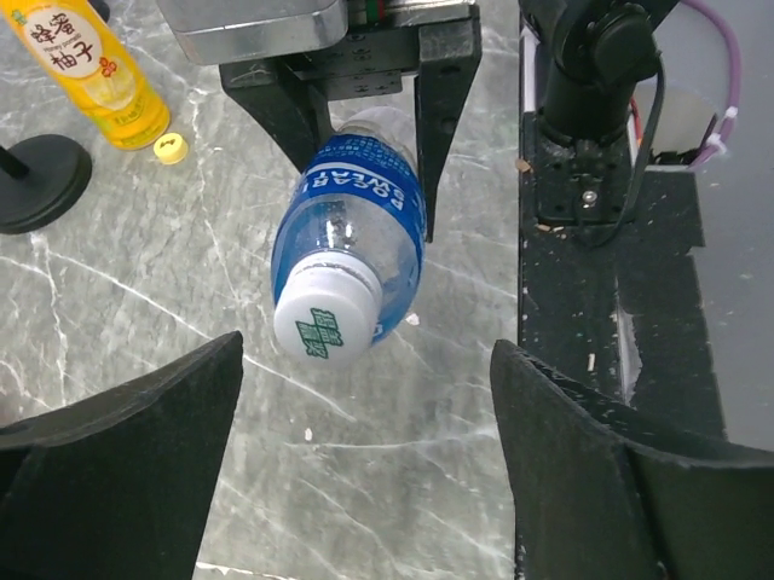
Query: State whether the small yellow cap @ 171,148 lies to the right or left of the white cap @ 327,314 as seen in the image.
Result: left
Query: Horizontally in the photo, is the path from the bottle @ 347,256 to the small yellow cap @ 171,148 to the right or to the left?
Result: left
Query: Picture-wise, does getting the white cap @ 327,314 to the small yellow cap @ 171,148 require moving it down or up?
Result: up
